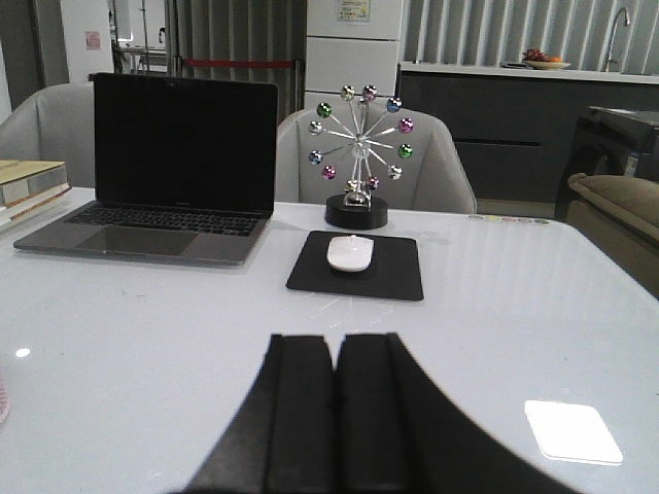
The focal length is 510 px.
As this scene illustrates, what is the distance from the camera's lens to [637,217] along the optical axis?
4.185 ft

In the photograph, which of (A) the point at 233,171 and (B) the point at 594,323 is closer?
(B) the point at 594,323

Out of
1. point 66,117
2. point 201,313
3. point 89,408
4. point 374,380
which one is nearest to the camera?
point 374,380

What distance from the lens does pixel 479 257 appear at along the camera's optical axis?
0.716 m

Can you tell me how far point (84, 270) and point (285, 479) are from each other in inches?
24.29

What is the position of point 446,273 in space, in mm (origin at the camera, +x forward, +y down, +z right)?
(662, 50, 157)

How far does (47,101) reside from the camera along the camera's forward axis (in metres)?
1.179

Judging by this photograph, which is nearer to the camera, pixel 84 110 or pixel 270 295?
pixel 270 295

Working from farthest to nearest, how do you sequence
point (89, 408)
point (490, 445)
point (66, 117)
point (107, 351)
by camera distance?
point (66, 117) > point (107, 351) > point (89, 408) > point (490, 445)

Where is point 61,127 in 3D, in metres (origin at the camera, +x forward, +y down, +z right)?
(1.190, -0.252, -0.616)

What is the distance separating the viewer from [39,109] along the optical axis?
1173 mm

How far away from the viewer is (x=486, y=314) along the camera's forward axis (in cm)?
56.6

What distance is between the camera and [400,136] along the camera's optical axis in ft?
3.347

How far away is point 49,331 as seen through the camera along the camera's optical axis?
1.617 feet

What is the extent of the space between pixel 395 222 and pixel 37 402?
577 millimetres

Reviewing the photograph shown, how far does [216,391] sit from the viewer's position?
42.3 centimetres

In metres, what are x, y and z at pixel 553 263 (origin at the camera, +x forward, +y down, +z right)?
(0.709, 0.040, 0.316)

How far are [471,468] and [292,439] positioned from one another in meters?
0.028

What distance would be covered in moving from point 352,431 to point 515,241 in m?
0.753

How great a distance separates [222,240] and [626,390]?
0.501 m

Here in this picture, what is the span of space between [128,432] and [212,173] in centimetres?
51.4

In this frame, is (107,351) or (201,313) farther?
(201,313)

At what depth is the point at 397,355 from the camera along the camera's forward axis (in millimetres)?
107
